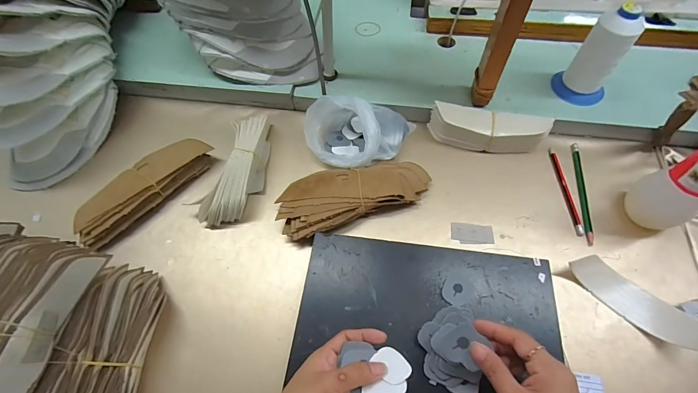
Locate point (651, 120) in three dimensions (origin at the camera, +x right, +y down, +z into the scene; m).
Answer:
(0.463, -0.116, 0.523)

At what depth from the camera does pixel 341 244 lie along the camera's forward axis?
452 millimetres

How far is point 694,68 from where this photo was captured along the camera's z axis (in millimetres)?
574

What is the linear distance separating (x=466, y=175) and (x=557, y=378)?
302 mm

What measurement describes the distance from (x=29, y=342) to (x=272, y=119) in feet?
1.377

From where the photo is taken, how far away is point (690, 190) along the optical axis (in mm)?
398

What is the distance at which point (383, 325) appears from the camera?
0.399 m

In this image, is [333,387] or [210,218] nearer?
[333,387]

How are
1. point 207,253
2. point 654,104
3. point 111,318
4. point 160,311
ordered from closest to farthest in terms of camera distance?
point 111,318, point 160,311, point 207,253, point 654,104

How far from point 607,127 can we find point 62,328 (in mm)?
783

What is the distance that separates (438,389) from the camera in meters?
0.365

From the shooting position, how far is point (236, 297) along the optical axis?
1.458 feet

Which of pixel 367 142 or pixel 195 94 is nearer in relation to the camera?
pixel 367 142

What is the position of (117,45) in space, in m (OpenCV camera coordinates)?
(-0.440, -0.287, 0.649)

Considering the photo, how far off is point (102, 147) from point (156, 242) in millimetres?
219

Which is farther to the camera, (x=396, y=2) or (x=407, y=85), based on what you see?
(x=396, y=2)

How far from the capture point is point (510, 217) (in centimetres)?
48.7

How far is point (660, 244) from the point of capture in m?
0.461

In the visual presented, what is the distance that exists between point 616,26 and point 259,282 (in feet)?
1.940

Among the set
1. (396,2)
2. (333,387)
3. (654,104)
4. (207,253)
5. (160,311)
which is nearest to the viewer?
(333,387)

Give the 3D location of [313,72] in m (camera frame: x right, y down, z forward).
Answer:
(-0.061, -0.211, 0.584)

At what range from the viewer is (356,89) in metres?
0.585

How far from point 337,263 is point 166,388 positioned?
24.4 centimetres
